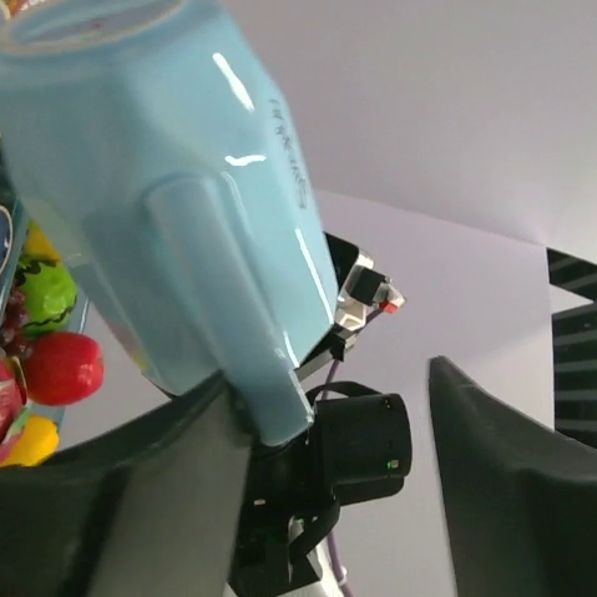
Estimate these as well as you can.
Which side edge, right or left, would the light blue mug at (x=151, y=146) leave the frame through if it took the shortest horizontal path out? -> left
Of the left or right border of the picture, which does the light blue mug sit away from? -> right
